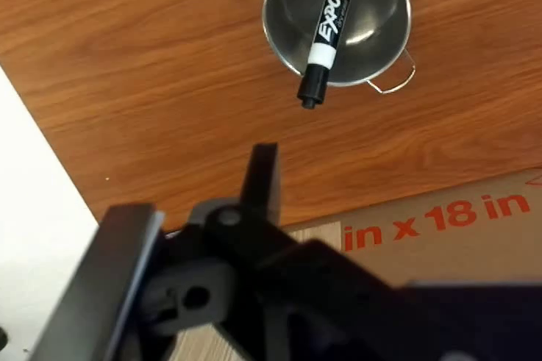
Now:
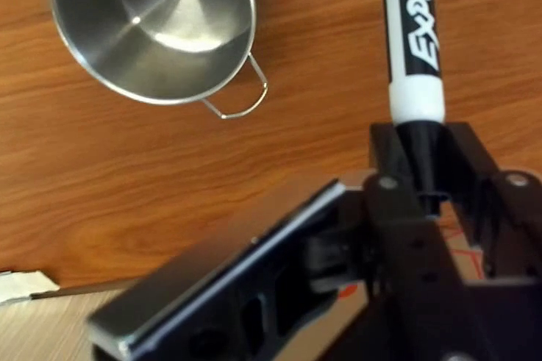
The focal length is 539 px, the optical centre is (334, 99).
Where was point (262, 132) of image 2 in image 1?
[392, 104]
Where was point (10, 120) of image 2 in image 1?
[198, 108]
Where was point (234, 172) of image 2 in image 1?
[370, 136]
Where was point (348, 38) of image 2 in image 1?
[460, 25]
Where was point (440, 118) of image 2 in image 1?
moved
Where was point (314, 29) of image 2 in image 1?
[433, 21]
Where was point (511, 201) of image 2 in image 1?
on the gripper
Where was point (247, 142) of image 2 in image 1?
[380, 112]
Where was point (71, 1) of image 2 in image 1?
[270, 18]
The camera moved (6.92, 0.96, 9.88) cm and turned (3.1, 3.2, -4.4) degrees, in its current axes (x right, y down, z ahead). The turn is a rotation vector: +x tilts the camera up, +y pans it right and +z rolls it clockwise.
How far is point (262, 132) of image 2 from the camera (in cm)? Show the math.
In image 1: (392, 104)
Lens distortion: small
With the camera's turn undone = (392, 104) rotated by (-3.1, -3.2, 4.4) degrees = (360, 136)
Disparity in x = 360 − 262 = 98 px
Pixels from centre = 360 − 334 = 26 px
Depth = (focal length × move right − pixels from centre × move ahead) / disparity = (539 × 6.92 − 26 × 9.88) / 98 = (3729.88 − 256.88) / 98 = 3473 / 98 = 35.4 cm
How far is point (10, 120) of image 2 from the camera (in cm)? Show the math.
In image 1: (198, 108)
Lens distortion: small
With the camera's turn undone = (198, 108) rotated by (-3.1, -3.2, 4.4) degrees = (164, 126)
Disparity in x = 164 − 10 = 154 px
Pixels from centre = 164 − 334 = -170 px
Depth = (focal length × move right − pixels from centre × move ahead) / disparity = (539 × 6.92 − (-170) × 9.88) / 154 = (3729.88 − (-1679.6)) / 154 = 5409.48 / 154 = 35.1 cm
